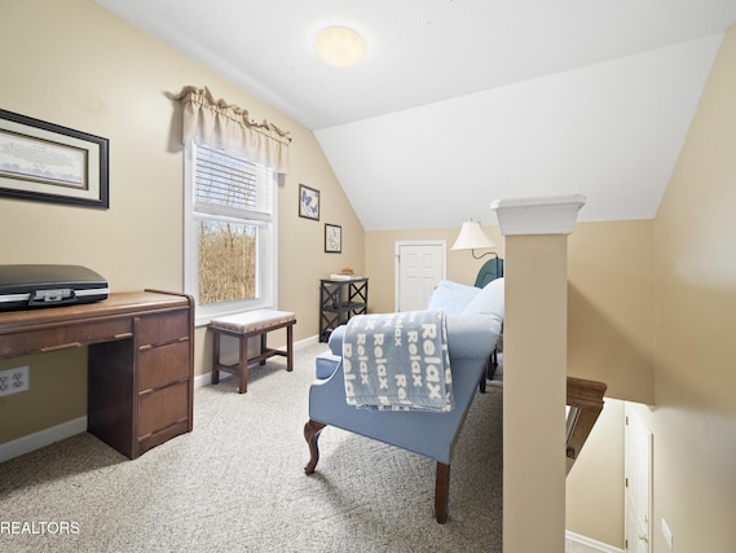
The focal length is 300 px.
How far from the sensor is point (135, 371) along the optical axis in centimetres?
159

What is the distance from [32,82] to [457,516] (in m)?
3.03

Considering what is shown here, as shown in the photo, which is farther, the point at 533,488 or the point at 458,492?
the point at 458,492

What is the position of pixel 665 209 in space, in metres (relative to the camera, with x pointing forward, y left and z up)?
(2.76, -2.86, 0.65)

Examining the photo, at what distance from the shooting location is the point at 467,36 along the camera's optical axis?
2.08 meters

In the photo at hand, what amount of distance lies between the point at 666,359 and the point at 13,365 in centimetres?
474

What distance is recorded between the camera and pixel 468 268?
4098 millimetres

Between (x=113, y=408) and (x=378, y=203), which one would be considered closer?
(x=113, y=408)

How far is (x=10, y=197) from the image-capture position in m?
1.60

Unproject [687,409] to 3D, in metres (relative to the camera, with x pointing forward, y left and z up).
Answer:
(2.17, -2.42, -1.01)

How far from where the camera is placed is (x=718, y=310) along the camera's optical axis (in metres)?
1.83

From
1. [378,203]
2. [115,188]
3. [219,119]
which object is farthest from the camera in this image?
[378,203]

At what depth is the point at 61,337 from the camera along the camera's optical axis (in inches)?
52.9

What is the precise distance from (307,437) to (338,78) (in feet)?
9.12

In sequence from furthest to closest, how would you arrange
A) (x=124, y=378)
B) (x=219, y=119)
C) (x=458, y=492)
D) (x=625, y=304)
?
(x=625, y=304), (x=219, y=119), (x=124, y=378), (x=458, y=492)

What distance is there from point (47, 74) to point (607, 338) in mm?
5035

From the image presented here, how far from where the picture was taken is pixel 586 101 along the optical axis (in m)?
2.51

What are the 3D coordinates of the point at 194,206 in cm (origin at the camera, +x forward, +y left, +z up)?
(245, 140, 57)

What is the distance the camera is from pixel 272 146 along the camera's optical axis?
9.65 ft

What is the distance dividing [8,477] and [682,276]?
450 centimetres

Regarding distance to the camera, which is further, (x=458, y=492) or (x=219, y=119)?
(x=219, y=119)

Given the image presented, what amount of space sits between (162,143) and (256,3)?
114 cm

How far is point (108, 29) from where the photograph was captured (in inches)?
76.4
